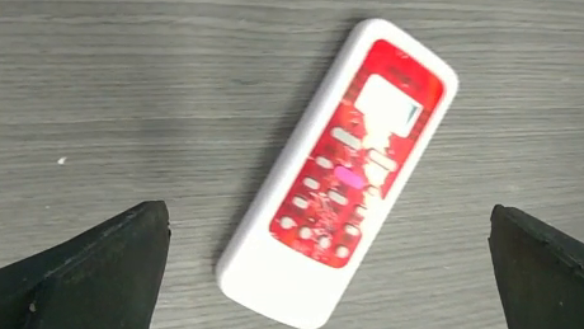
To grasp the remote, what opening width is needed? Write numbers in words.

Fifty-four millimetres

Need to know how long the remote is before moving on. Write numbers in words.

One hundred thirty-two millimetres

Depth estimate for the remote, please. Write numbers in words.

Two hundred thirty millimetres

